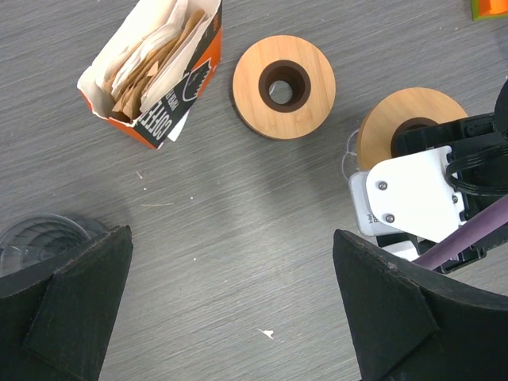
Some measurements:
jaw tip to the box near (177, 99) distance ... 23.2 centimetres
